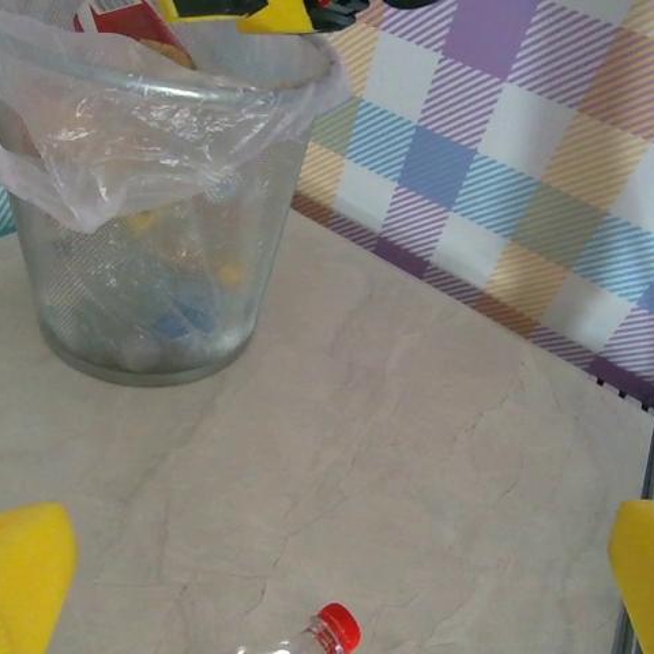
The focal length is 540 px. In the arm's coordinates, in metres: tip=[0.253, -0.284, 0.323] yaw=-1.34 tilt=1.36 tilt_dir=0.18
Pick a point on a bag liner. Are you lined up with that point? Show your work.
Bag liner: pixel (85, 164)
Where the gripper would land if lowered vertically: below the image
Offset right in the image ~ -0.133 m
Offset up in the image ~ 0.242 m
Image right, in the arm's axes = (cos(yaw), sin(yaw)) = (cos(-1.34), sin(-1.34)) = (0.229, -0.973)
Image up, in the arm's axes = (-sin(yaw), cos(yaw)) = (0.973, 0.229)
Move = offset right * image right + offset up * image up = -0.133 * (0.229, -0.973) + 0.242 * (0.973, 0.229) = (0.205, 0.185) m
New position = tip + move = (0.253, -0.284) + (0.205, 0.185) = (0.458, -0.099) m
Length of the move = sqrt(0.205**2 + 0.185**2) = 0.276 m
Lined up (within 0.02 m)? 0.276 >= 0.02, so no
